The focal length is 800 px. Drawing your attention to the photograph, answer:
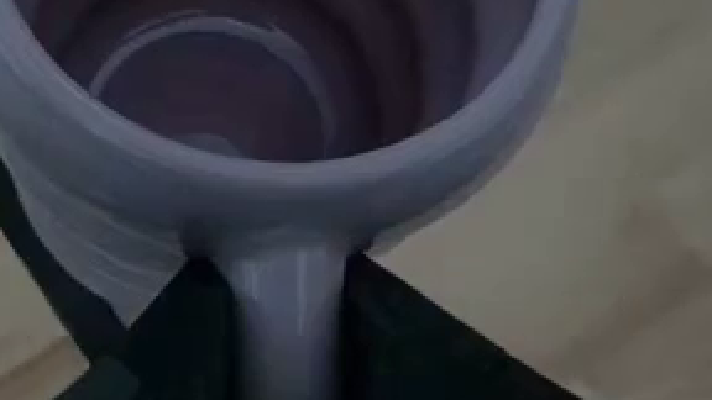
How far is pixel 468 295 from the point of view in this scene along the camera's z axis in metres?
0.375

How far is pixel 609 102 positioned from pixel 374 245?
0.325 m

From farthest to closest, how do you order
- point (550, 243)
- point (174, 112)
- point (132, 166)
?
point (550, 243), point (174, 112), point (132, 166)

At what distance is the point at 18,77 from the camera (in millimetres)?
84

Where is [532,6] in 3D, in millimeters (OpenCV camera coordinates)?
(22, -25, 106)

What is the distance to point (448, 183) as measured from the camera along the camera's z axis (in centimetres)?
9.8

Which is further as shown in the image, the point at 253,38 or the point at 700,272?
the point at 700,272

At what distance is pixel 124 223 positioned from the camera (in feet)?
0.321

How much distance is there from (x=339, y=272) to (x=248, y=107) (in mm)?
75

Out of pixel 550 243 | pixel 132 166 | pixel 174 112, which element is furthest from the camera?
pixel 550 243

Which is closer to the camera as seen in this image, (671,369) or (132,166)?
(132,166)

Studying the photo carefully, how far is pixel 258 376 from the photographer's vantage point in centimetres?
9.2

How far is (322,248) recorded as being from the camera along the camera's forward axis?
0.096m

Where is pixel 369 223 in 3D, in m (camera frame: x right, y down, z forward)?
(0.001, 0.003, 0.097)

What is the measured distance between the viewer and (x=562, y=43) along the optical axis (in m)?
0.105

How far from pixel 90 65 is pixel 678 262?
320mm

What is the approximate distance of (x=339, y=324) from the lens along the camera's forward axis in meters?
0.093

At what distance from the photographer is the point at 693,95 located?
1.345ft

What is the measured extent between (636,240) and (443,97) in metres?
0.288

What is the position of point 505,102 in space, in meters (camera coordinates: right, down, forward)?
(0.017, -0.012, 0.100)

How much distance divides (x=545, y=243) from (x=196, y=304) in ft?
1.039

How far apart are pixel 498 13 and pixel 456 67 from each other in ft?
0.045

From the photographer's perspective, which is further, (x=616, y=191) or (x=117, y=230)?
(x=616, y=191)
